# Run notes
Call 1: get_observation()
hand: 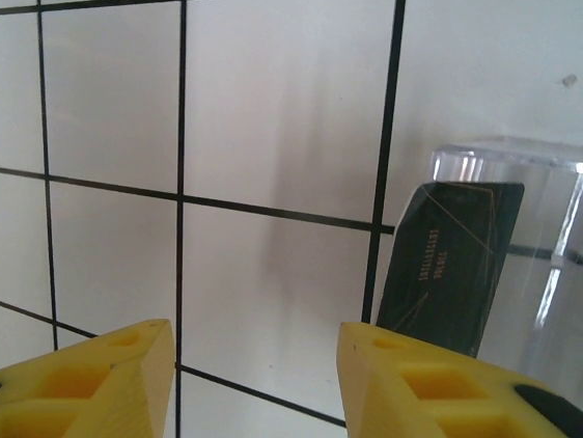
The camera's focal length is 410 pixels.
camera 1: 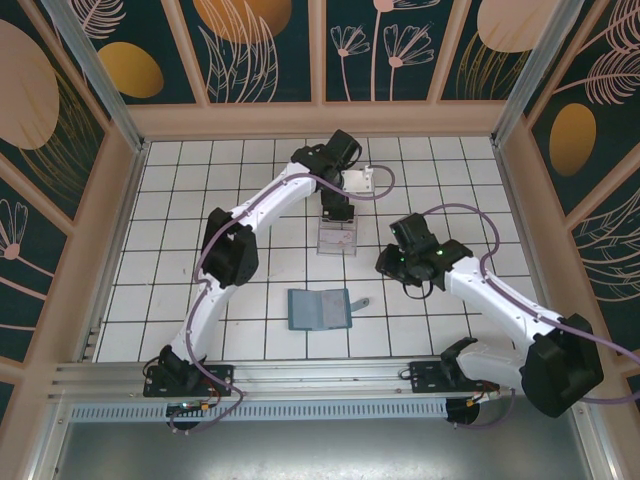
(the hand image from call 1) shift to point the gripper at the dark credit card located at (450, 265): right 2.2 inches, up 0.1 inches
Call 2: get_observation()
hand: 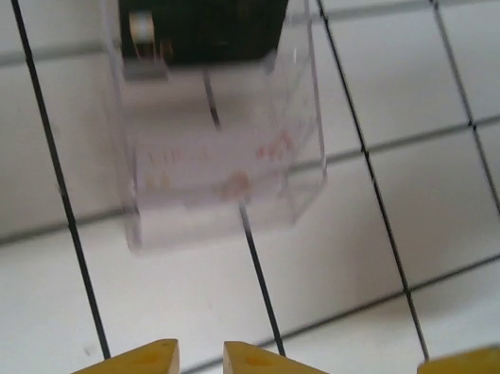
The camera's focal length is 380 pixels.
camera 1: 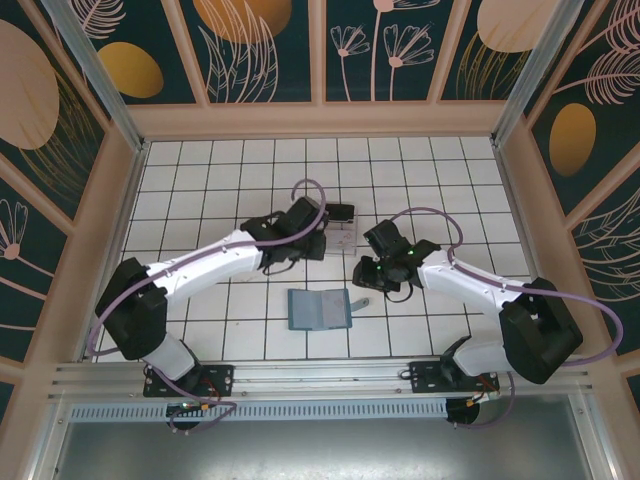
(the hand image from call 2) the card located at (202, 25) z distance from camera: 7.1 inches
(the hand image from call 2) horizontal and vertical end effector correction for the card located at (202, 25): right 0.0 inches, up 3.1 inches
